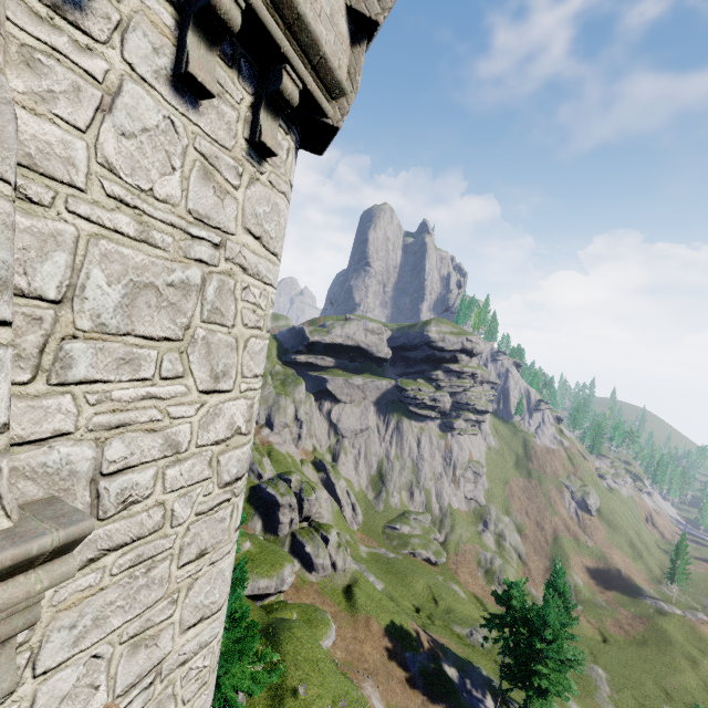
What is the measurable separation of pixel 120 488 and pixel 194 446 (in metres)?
0.84

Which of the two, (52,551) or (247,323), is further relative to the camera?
(247,323)

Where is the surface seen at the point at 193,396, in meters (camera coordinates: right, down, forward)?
(-1.77, 0.47, 3.88)

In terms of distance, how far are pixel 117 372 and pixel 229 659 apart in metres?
14.6

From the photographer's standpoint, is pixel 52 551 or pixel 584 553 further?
pixel 584 553

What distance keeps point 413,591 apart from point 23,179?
61.6m

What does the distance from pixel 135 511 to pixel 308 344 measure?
74804 millimetres

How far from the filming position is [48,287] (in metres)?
2.52

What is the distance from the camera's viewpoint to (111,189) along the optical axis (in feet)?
9.16

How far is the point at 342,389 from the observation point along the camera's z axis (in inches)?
3054

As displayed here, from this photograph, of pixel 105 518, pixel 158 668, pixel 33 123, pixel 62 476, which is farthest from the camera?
pixel 158 668

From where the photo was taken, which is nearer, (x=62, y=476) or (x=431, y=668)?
(x=62, y=476)

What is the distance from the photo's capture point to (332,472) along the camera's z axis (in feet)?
212

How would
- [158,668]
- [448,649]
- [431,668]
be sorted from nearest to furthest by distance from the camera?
[158,668] → [431,668] → [448,649]

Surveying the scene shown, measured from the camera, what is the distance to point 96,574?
10.5ft

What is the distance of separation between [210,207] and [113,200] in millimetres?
1018

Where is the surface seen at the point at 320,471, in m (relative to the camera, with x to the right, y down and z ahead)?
(-6.17, 21.53, 64.69)

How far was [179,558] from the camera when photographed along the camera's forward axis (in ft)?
13.4

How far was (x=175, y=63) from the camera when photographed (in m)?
3.09

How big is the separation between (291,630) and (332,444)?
51.7m

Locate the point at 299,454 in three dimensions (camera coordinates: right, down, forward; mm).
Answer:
(-10055, 18383, 65000)

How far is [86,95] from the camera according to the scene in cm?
255

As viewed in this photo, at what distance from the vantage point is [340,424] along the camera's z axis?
75.5 m
